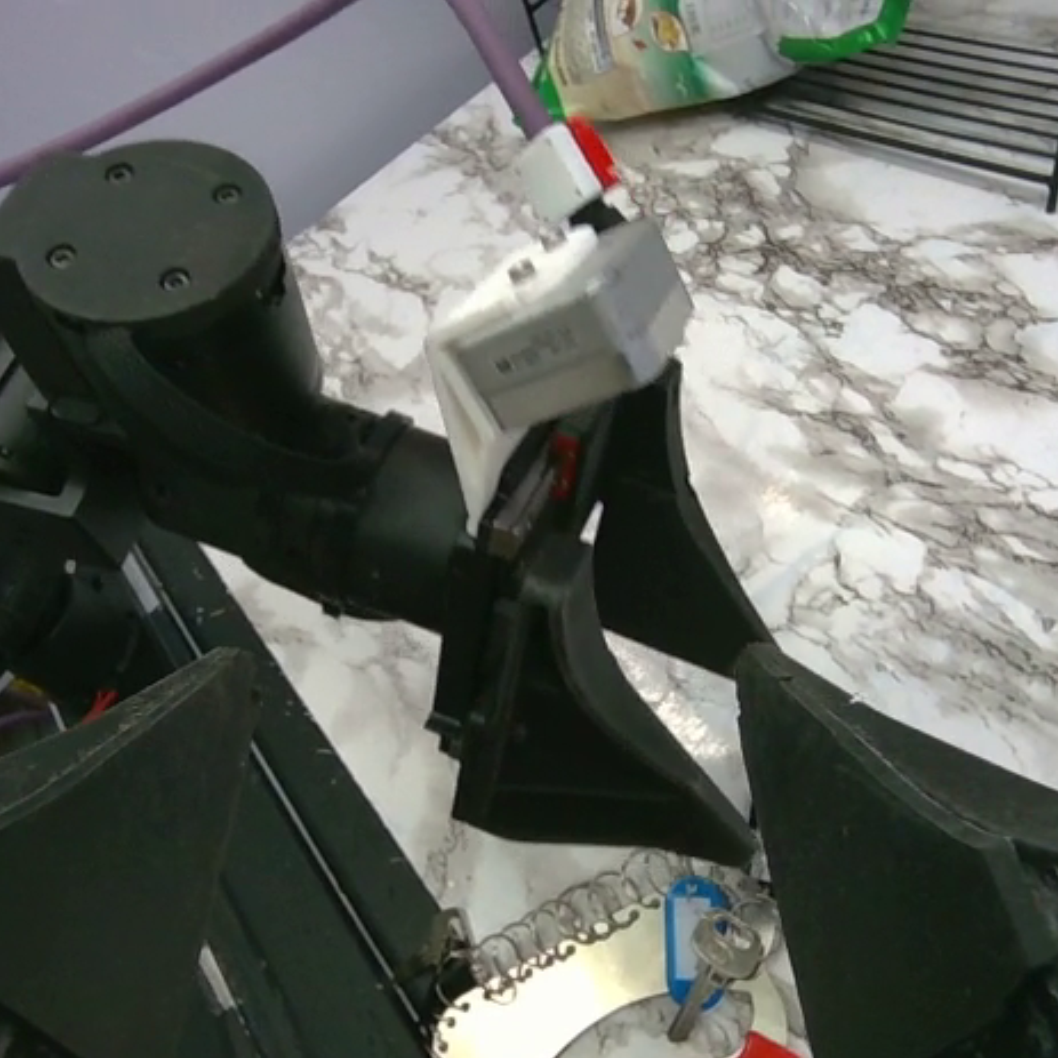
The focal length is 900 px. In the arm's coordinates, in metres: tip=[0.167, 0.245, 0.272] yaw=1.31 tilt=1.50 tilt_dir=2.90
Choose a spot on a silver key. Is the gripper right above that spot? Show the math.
Silver key: pixel (727, 944)
Where the gripper would land: (721, 964)
Offset right in the picture ≈ 0.003 m
Offset up in the picture ≈ 0.007 m
Picture right, in the arm's axes = (cos(yaw), sin(yaw)) = (cos(1.31), sin(1.31)) = (0.258, 0.966)
Picture up, in the arm's axes = (-sin(yaw), cos(yaw)) = (-0.966, 0.258)
Move = offset right * picture right + offset up * picture up = 0.003 * (0.258, 0.966) + 0.007 * (-0.966, 0.258) = (-0.006, 0.005) m
New position = tip + move = (0.167, 0.245) + (-0.006, 0.005) = (0.161, 0.250) m
Distance to move = sqrt((-0.006)^2 + 0.005^2) = 0.008 m
Lined up (within 0.02 m)? 0.008 < 0.02, so yes
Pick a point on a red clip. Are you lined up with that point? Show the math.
Red clip: pixel (604, 158)
Where the gripper would land: (721, 964)
Offset right in the picture ≈ 0.029 m (as if seen from straight overhead; perspective puts the point's pixel left of the landing spot)
Offset up in the picture ≈ 0.129 m
Picture right, in the arm's axes = (cos(yaw), sin(yaw)) = (cos(1.31), sin(1.31)) = (0.258, 0.966)
Picture up, in the arm's axes = (-sin(yaw), cos(yaw)) = (-0.966, 0.258)
Move = offset right * picture right + offset up * picture up = 0.029 * (0.258, 0.966) + 0.129 * (-0.966, 0.258) = (-0.117, 0.061) m
New position = tip + move = (0.167, 0.245) + (-0.117, 0.061) = (0.050, 0.306) m
Distance to move = sqrt((-0.117)^2 + 0.061^2) = 0.132 m
Lined up (within 0.02 m)? 0.132 >= 0.02, so no
